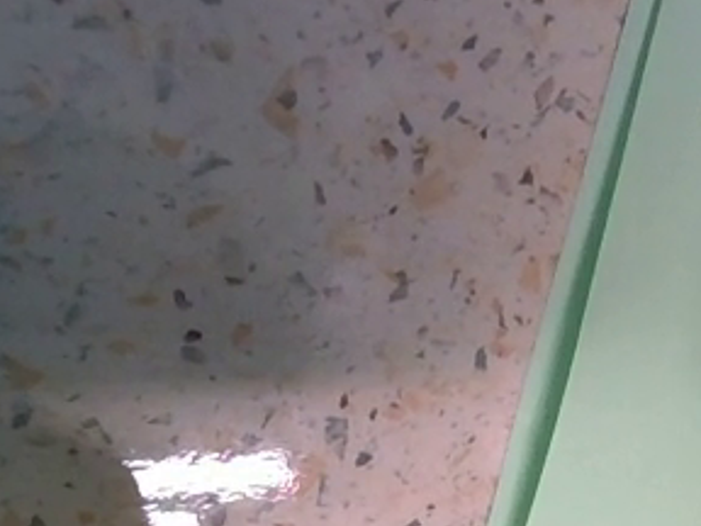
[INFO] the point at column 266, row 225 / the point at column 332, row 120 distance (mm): 12
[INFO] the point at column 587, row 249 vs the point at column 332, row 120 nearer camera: point at column 332, row 120
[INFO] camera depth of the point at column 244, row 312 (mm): 97
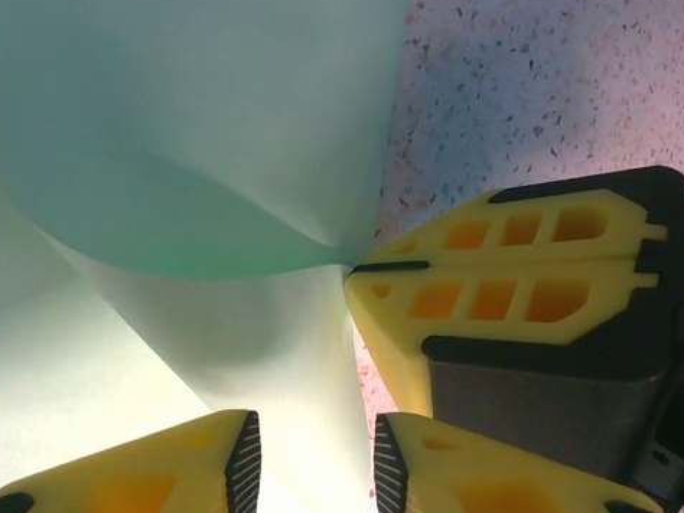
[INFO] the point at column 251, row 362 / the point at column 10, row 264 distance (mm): 58
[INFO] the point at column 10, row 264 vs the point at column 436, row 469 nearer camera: point at column 436, row 469
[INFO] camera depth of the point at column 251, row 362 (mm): 134
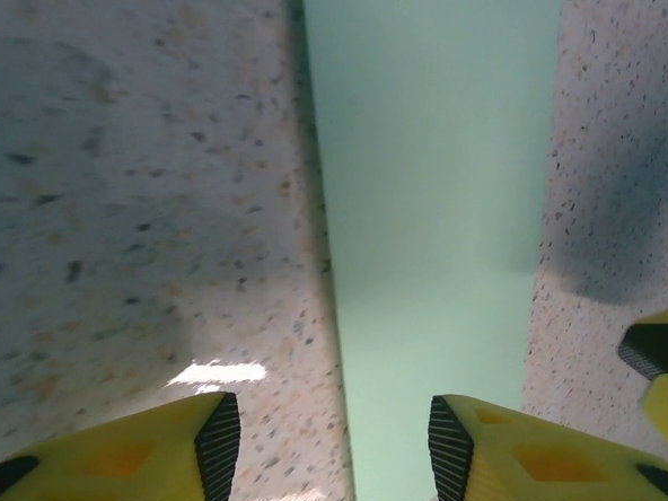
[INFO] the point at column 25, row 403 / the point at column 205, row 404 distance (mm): 37
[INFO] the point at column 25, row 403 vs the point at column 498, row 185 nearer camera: point at column 25, row 403
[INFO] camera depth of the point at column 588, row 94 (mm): 165
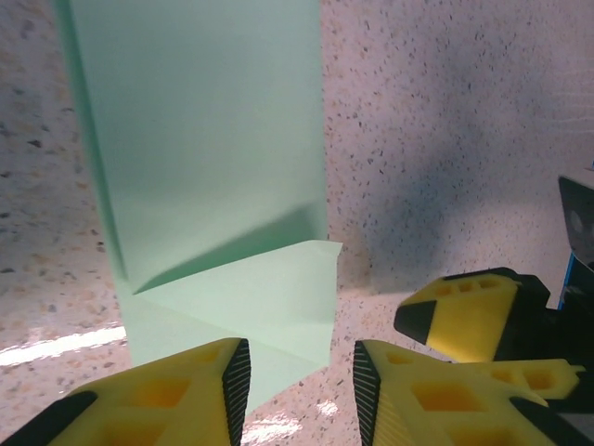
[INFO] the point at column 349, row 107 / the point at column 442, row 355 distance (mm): 205
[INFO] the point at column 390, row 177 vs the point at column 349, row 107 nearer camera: point at column 349, row 107
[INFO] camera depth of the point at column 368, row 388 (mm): 76
